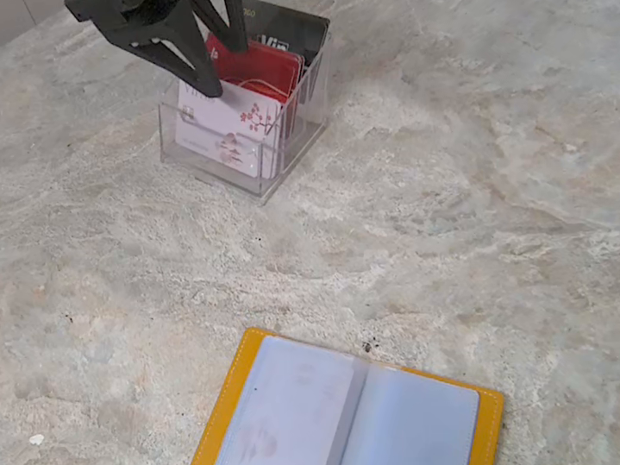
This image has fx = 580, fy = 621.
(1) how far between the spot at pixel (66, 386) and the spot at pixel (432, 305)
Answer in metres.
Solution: Around 0.246 metres
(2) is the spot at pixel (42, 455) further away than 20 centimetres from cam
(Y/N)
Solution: Y
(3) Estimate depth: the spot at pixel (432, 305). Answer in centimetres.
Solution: Around 37.9 centimetres
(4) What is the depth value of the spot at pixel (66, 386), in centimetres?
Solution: Around 36.8 centimetres
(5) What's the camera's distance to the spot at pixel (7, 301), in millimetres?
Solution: Around 417 millimetres
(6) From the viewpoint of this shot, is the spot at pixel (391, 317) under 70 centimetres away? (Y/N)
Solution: Y
